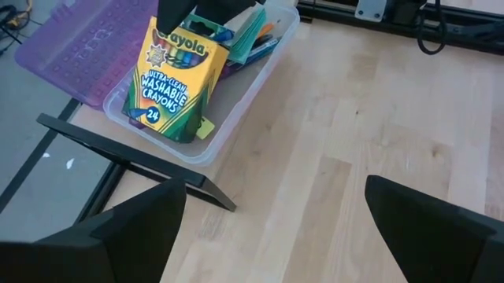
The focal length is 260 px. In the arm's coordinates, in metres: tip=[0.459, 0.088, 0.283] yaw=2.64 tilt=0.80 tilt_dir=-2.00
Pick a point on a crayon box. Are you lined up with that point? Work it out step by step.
Crayon box: at (175, 77)
Spot straight below the gripper: (277, 242)
Error right in the image ≈ -0.092 m
Error up in the image ≈ 0.134 m
Image right, in the arm's axes = (cos(yaw), sin(yaw)) = (cos(2.64), sin(2.64)) = (-0.877, 0.481)
Image up, in the arm's axes = (-sin(yaw), cos(yaw)) = (-0.481, -0.877)
Move = error right · image right + error up · image up = -0.092 · (-0.877, 0.481) + 0.134 · (-0.481, -0.877) = (0.016, -0.162) m
New position = tip + move = (0.459, 0.088) + (0.016, -0.162) = (0.475, -0.074) m
Length of the move = √(0.016² + (-0.162)²) = 0.163 m
Lined up (within 0.02 m)? 0.163 ≥ 0.02, so no
